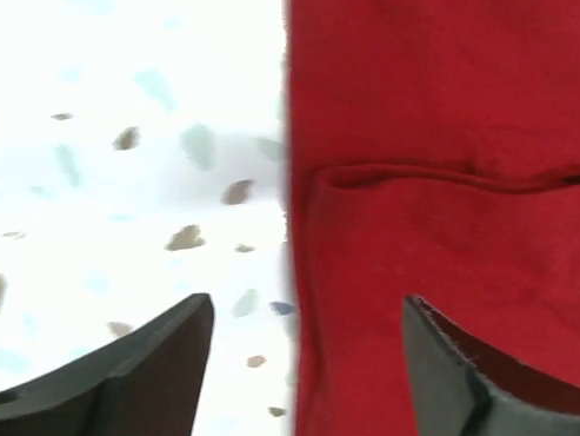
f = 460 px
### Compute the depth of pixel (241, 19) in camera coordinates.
17.7 centimetres.

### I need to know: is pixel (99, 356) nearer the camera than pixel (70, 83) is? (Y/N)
Y.

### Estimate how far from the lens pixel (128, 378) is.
8.7 centimetres.

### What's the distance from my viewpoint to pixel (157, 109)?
18.2 centimetres.

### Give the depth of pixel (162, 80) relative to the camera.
17.9 centimetres.

